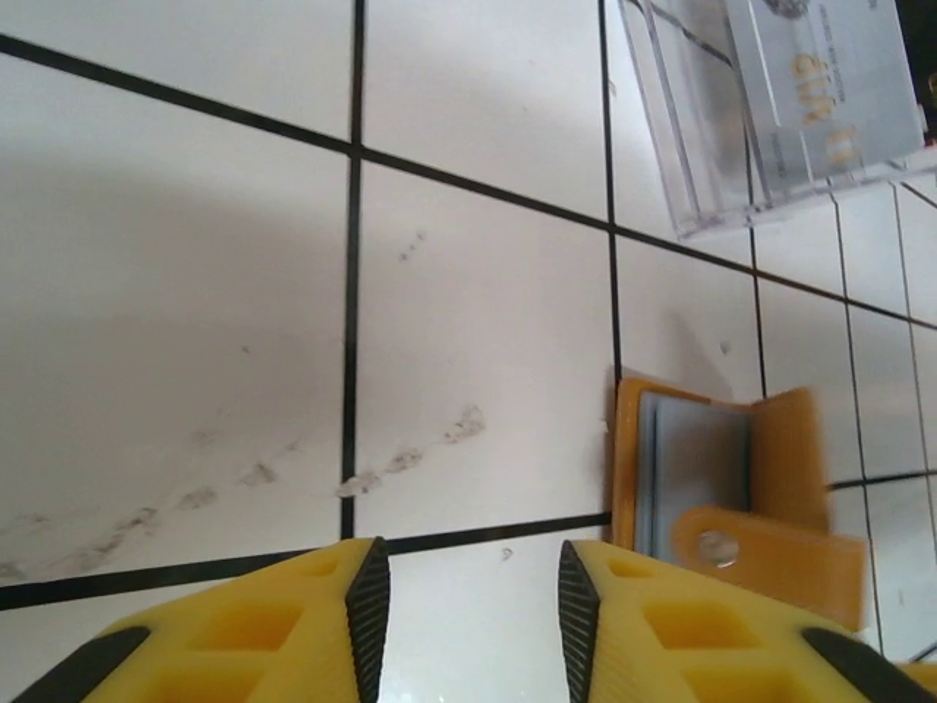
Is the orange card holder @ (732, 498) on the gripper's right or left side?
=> right
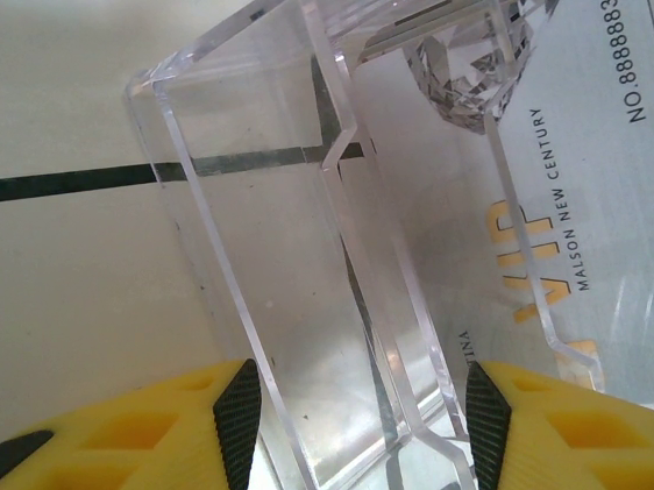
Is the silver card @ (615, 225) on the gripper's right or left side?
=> right
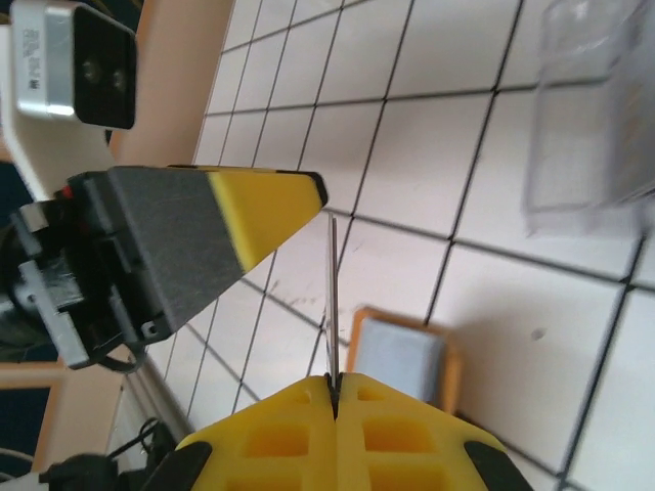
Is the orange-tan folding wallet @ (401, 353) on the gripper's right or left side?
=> right
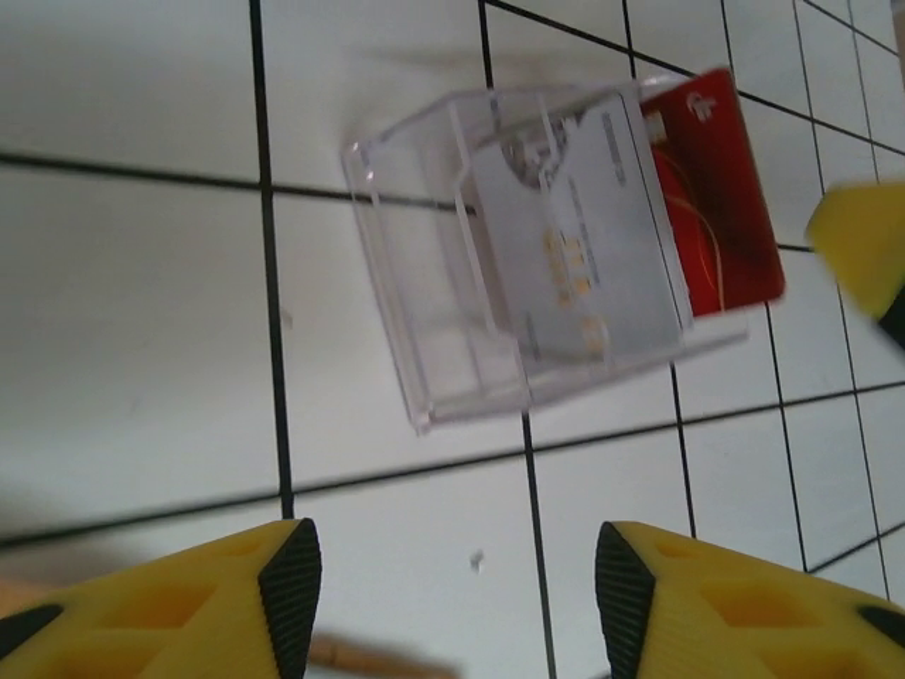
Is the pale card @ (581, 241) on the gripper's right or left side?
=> right
